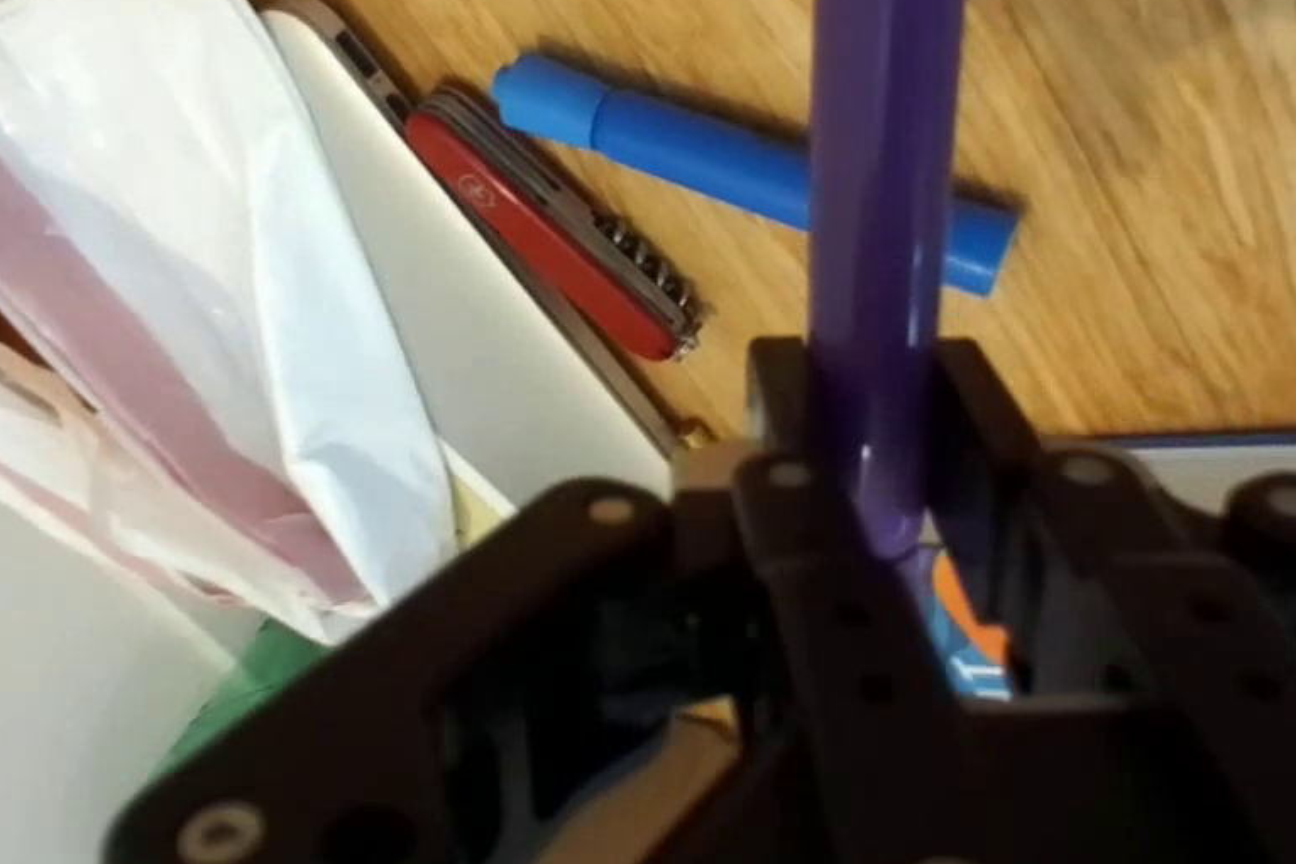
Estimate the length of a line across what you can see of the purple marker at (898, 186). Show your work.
True size ≈ 1.6 cm
Opposite edges: (811, 181), (948, 189)
Size in the image = √((948 - 811)² + (189 - 181)²) = 137 px
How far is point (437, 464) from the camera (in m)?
0.405
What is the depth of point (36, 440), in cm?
42.2
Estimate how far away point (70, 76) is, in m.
0.338
